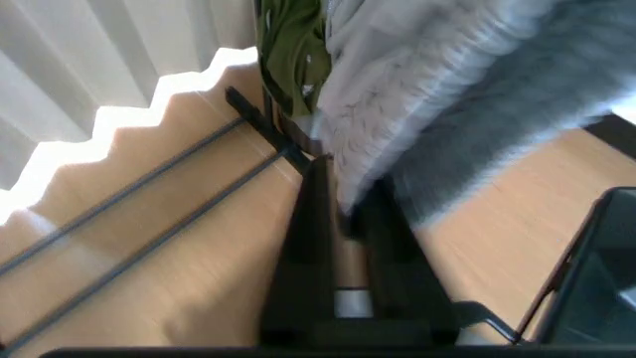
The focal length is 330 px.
Distance of the point at [210, 141] from the lens?
Answer: Somewhere near 0.882 metres.
Distance of the point at [264, 266] from the lens?
Answer: Somewhere near 0.740 metres.
Distance of the point at [163, 34] from the lens?
Answer: Somewhere near 0.778 metres.
Distance of the point at [559, 320] from the lens?
Answer: Somewhere near 0.261 metres.
Distance of the point at [76, 205] from the lens?
Answer: Somewhere near 0.766 metres.
Distance of the point at [35, 173] from the lens?
Answer: Somewhere near 0.767 metres.
